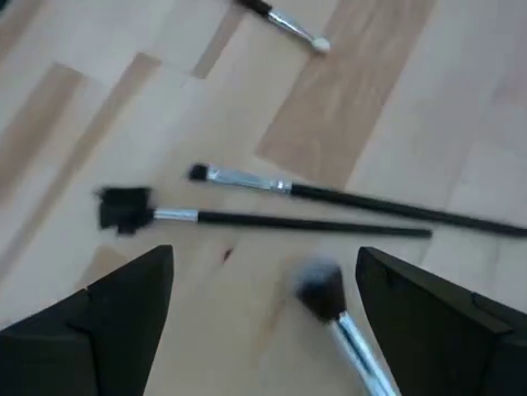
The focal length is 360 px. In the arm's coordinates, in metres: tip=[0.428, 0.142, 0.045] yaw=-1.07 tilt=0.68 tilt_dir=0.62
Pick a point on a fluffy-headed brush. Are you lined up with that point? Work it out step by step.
Fluffy-headed brush: at (326, 294)
Spot straight below the gripper: (268, 276)
Error right in the picture: about 0.023 m
Error up in the picture: about -0.007 m
Picture right, in the arm's axes = (cos(yaw), sin(yaw)) = (cos(-1.07), sin(-1.07)) = (0.480, -0.877)
Picture up, in the arm's axes = (-sin(yaw), cos(yaw)) = (0.877, 0.480)
Move = error right * picture right + error up * picture up = 0.023 * (0.480, -0.877) + (-0.007) * (0.877, 0.480) = (0.005, -0.024) m
Target = tip + move = (0.428, 0.142) + (0.005, -0.024) = (0.433, 0.118) m
Distance to move = sqrt(0.005^2 + (-0.024)^2) = 0.025 m
Lined up (within 0.02 m)? 0.025 >= 0.02, so no
